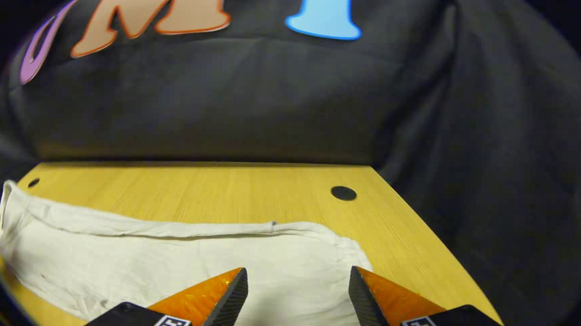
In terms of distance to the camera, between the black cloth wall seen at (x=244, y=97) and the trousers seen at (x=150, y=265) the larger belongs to the black cloth wall.
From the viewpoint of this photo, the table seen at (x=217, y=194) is 372 mm away.
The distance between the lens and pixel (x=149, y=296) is 150 mm.
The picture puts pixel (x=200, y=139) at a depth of 433 mm.
